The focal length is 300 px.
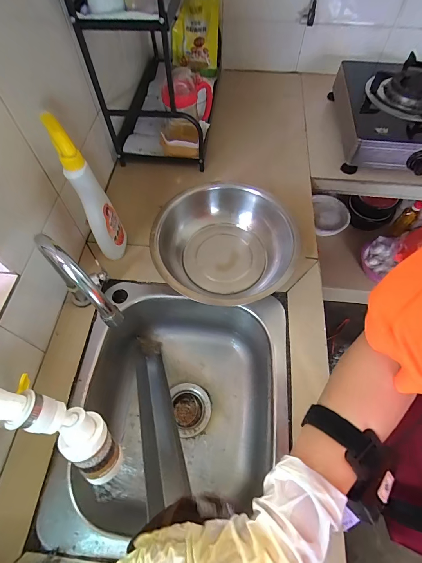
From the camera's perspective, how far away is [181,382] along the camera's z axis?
2.242 feet

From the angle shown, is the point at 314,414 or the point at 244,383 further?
the point at 244,383

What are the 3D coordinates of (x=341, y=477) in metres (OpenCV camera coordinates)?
(0.110, 0.166, 0.253)

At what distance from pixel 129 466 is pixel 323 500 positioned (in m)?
0.464

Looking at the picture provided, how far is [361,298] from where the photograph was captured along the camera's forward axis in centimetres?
126.2

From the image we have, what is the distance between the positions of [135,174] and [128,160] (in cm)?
5.1

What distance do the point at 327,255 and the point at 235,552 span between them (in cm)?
119.1

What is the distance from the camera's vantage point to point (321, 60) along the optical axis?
2.902 feet

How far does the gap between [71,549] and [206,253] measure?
20.27 inches

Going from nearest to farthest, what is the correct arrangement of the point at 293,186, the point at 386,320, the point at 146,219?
the point at 386,320, the point at 146,219, the point at 293,186

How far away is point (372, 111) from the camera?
777mm

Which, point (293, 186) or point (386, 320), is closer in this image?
point (386, 320)

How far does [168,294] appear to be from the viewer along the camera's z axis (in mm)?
606

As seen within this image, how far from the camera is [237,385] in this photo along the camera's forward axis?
0.672 metres

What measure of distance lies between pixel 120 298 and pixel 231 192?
0.319 m

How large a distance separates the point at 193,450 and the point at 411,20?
1166 mm

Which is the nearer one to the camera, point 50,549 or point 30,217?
point 50,549

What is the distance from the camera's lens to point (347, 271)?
1.263m

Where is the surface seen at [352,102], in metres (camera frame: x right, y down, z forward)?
(0.402, -0.507, 0.850)

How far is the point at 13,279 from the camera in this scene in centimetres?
45.1

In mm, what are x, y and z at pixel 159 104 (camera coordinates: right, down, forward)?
(-138, -474, 803)

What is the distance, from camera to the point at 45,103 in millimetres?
508

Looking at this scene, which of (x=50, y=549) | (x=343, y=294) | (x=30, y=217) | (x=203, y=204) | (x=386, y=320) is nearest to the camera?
(x=386, y=320)
